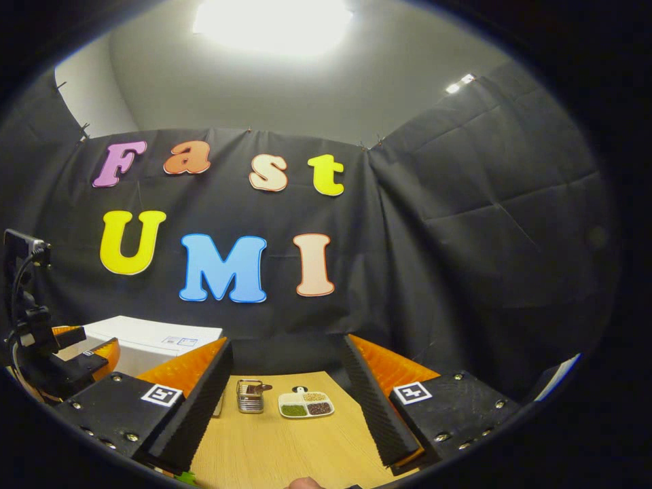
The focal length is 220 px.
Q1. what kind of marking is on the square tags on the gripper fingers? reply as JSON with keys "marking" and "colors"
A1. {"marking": "fiducial-style square code", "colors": ["black", "white"]}

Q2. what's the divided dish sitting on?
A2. The divided dish is on the light wood table.

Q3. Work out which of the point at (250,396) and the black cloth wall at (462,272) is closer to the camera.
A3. The point at (250,396).

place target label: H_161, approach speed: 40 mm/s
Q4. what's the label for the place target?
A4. The place target label is H_161.

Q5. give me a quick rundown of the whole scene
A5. Fisheye view of a light wood table between two black and orange gripper fingers, with a small divided dish and a metallic item on the table. Behind it hangs a black cloth with big colourful letters reading "Fast UMI". A bright ceiling light is at the top and a white box sits off to the left.

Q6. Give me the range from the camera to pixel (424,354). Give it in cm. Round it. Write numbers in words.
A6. Sixty-nine centimetres.

